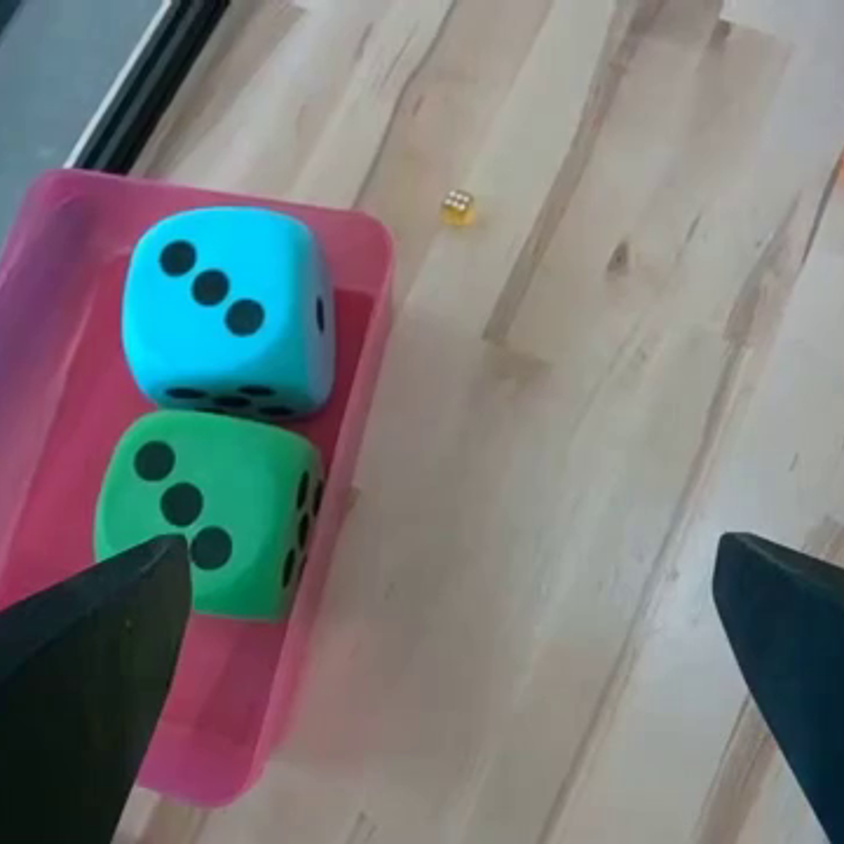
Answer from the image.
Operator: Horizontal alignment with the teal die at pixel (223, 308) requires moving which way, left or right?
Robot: To bring the tool in line with the teal die at pixel (223, 308), nudge it left.
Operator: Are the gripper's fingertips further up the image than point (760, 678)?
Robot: Yes.
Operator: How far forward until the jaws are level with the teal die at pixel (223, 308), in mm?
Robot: The forward offset of the teal die at pixel (223, 308) from the gripper's fingertips along the gripper's axis is 221 millimeters.
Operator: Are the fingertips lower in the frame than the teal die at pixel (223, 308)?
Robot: Yes.
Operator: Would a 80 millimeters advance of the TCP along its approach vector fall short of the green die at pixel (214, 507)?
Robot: yes
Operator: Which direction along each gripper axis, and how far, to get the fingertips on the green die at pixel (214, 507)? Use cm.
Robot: In the end effector's own frame, reaching the green die at pixel (214, 507) takes a move of 7.9 centimeters left, 7.6 centimeters down and 17.4 centimeters forward.
